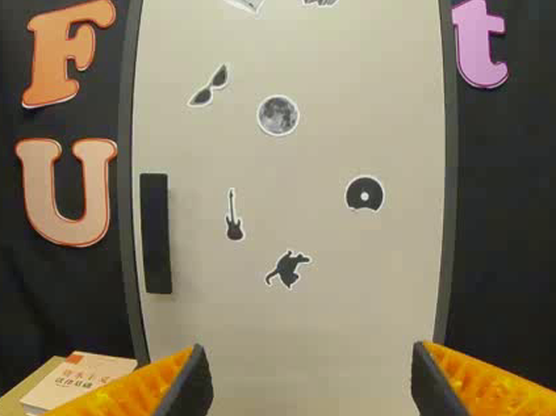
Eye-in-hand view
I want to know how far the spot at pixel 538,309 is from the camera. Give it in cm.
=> 104.6 cm.
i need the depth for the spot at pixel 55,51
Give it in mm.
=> 1096 mm.
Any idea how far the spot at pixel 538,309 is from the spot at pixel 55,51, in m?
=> 1.664 m.
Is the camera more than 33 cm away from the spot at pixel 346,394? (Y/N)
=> Y.
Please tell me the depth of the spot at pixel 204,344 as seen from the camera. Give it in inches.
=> 18.9 in.
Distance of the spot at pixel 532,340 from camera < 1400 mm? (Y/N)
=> Y.
